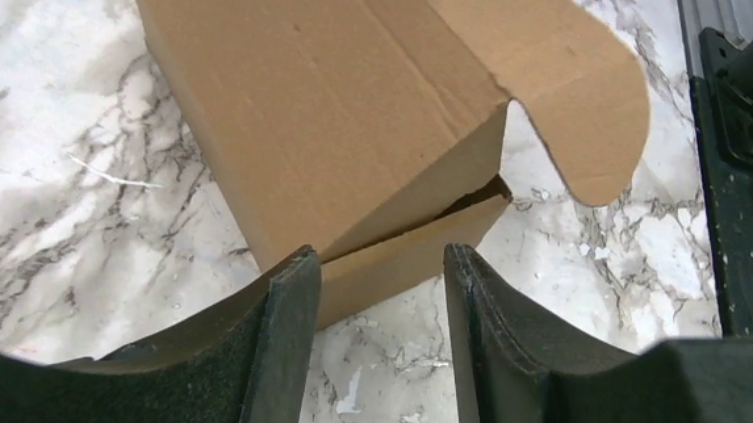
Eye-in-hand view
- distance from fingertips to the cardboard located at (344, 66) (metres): 0.069
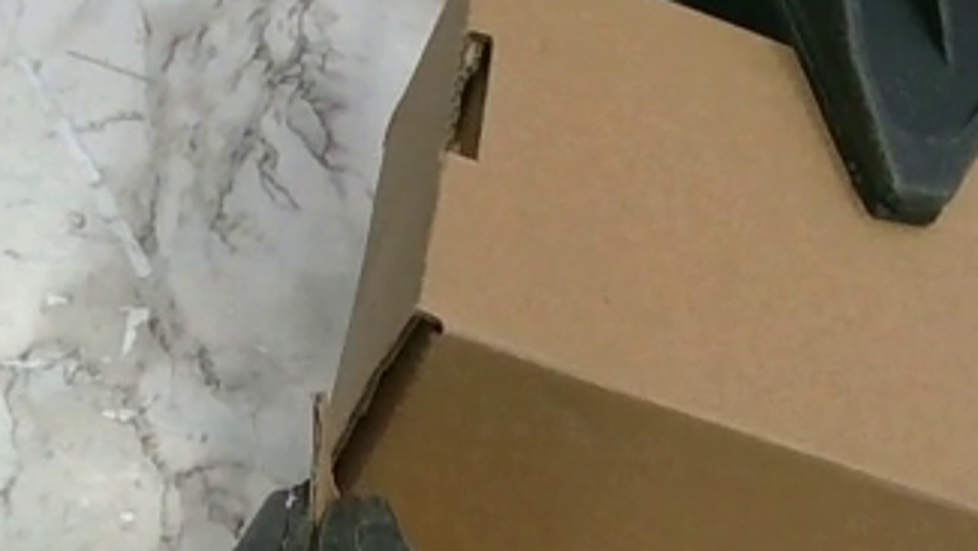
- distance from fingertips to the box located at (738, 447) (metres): 0.054
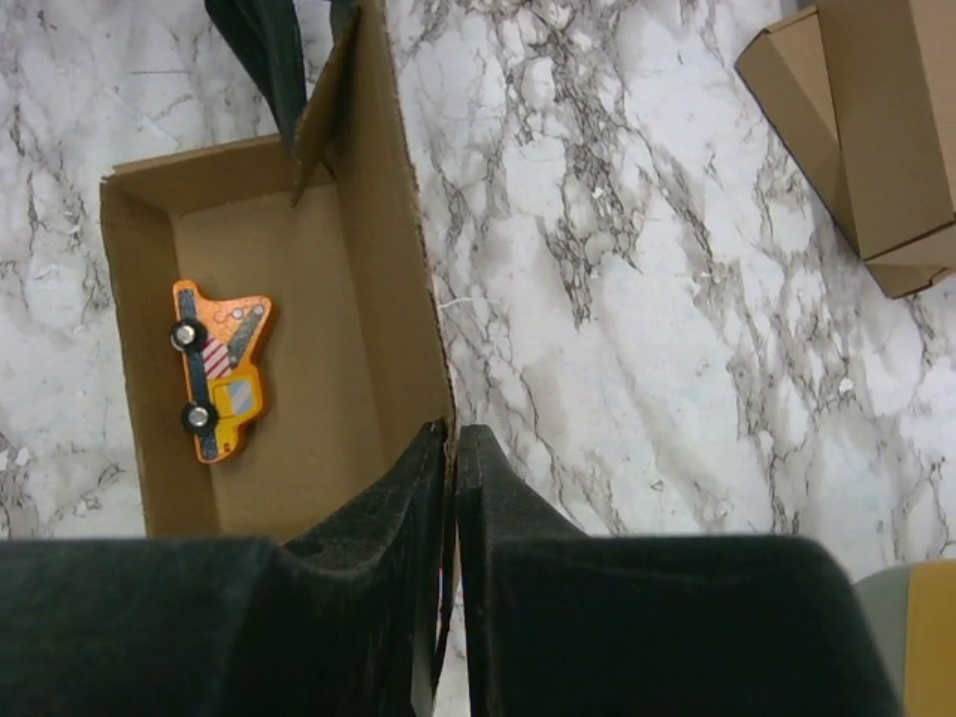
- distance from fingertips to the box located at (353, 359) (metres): 0.160
